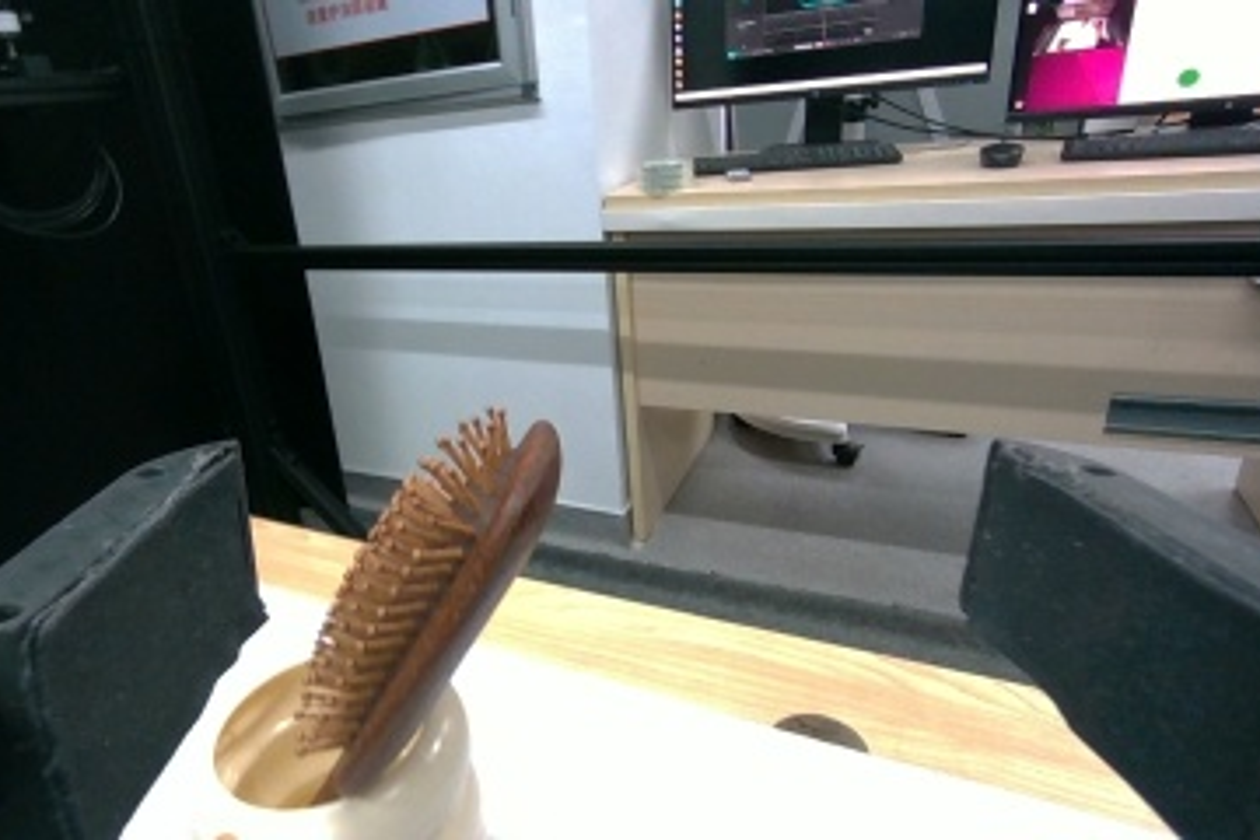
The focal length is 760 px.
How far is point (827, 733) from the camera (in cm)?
39.3
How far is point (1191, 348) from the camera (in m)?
1.089
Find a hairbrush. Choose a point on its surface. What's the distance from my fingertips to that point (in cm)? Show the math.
Where the fingertips would meet: pixel (600, 465), depth ~ 11.2 cm
Hairbrush: pixel (453, 537), depth ~ 20.6 cm
Ahead = object depth - fingertip depth = 20.6 - 11.2 = 9.4 cm
Right of the fingertips ~ -3.2 cm
Down from the fingertips ~ 2.5 cm
Distance = sqrt(ahead**2 + right**2 + down**2) = sqrt(9.4**2 + (-3.2)**2 + 2.5**2) = 10.2 cm
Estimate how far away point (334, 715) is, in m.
0.222
